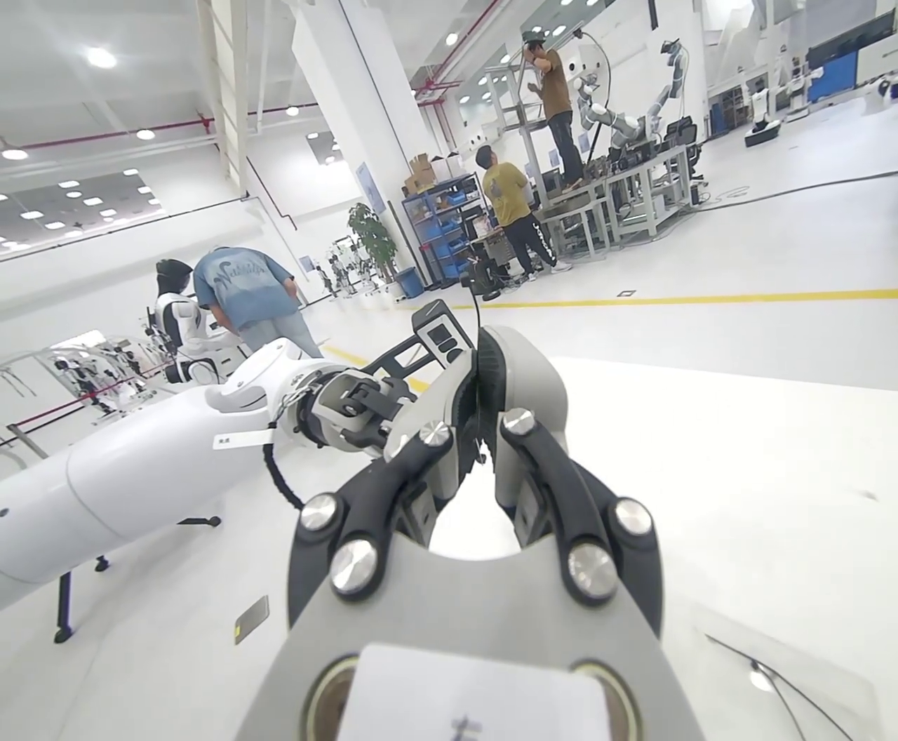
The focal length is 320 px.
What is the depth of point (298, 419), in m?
0.245
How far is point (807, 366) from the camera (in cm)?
133.9
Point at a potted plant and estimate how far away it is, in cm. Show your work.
Position in the image: (363, 222)
Edges: (353, 206), (394, 266)
Size in pixels = sqrt((394 - 353)**2 + (266 - 206)**2) = 73 px
Real size ~ 119.2 cm
Depth = focal length * real size / size in pixels = 320 * 119.2 / 73 = 522.5 cm
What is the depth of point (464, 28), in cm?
563.5
